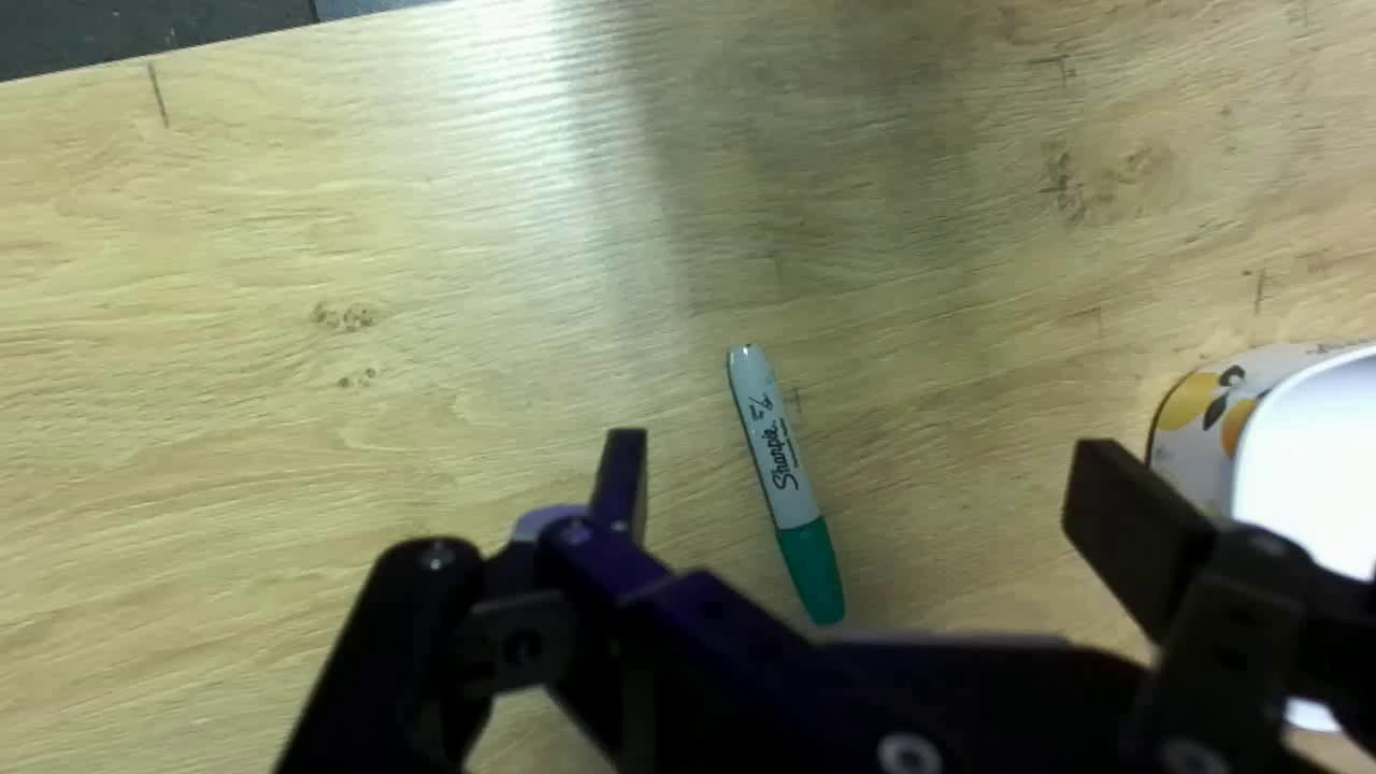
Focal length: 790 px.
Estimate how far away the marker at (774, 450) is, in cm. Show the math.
Physical span: about 13.8 cm
Edges: (741, 347), (831, 623)
Apparent span = sqrt((831 - 741)^2 + (623 - 347)^2) = 290 px
Distance from the camera = focal length * physical span / apparent span = 790 * 13.8 / 290 = 37.6 cm
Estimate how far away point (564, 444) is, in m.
0.351
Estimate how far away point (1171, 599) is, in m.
0.126
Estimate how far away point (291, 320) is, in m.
0.330
